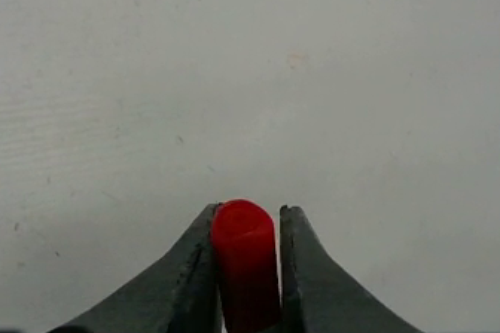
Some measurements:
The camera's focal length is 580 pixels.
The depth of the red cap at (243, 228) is 12 cm.
